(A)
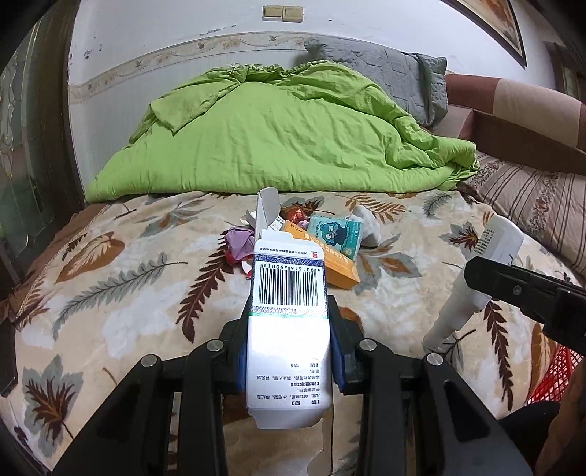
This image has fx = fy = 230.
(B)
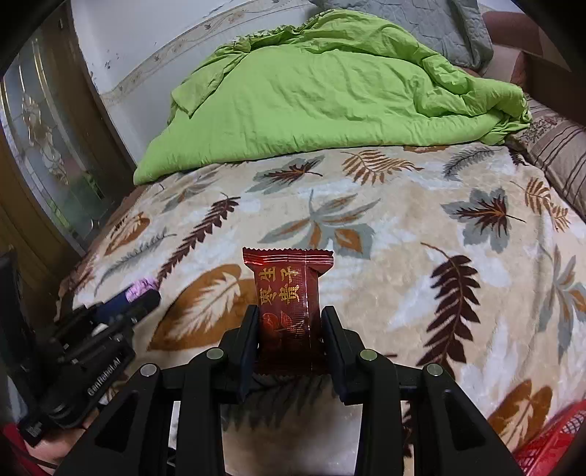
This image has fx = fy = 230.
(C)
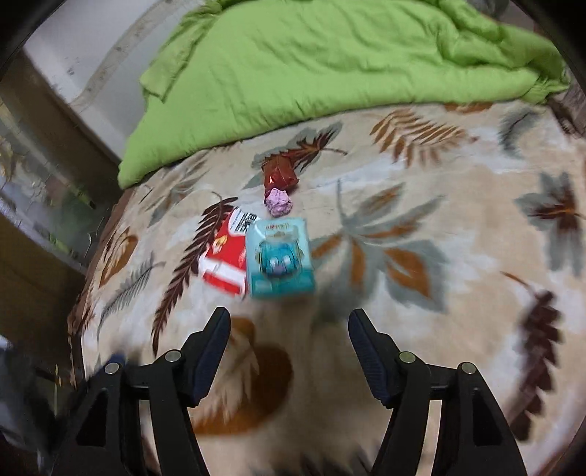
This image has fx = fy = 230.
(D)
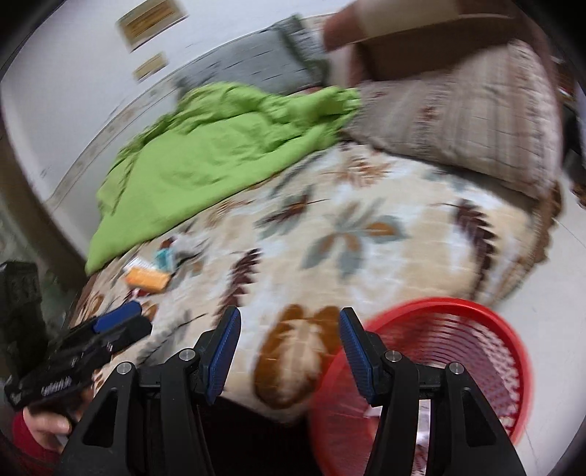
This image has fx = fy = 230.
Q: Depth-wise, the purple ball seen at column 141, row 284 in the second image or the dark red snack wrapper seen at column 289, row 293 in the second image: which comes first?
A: The dark red snack wrapper
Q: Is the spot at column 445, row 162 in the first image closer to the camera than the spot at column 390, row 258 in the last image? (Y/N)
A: N
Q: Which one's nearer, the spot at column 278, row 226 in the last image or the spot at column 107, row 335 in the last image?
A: The spot at column 107, row 335 in the last image
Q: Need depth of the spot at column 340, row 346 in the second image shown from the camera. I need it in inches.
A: 3.2 inches
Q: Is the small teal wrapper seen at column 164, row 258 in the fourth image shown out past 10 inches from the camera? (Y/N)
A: Y
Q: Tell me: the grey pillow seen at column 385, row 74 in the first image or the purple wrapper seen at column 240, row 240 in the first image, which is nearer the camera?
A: The purple wrapper
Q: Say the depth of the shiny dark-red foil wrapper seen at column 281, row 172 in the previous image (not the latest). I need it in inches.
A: 9.5 inches
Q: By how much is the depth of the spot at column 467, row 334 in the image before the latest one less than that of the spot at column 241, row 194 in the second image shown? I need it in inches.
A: 11.9 inches
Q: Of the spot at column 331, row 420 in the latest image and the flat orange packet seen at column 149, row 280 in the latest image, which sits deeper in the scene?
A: The flat orange packet seen at column 149, row 280 in the latest image
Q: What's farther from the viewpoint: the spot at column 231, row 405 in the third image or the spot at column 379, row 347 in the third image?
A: The spot at column 231, row 405 in the third image
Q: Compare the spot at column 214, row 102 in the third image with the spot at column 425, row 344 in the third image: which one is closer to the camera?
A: The spot at column 425, row 344 in the third image
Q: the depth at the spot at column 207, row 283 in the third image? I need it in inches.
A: 9.4 inches
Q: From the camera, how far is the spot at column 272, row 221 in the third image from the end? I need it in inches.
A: 13.1 inches
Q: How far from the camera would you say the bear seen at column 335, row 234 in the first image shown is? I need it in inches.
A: 11.8 inches
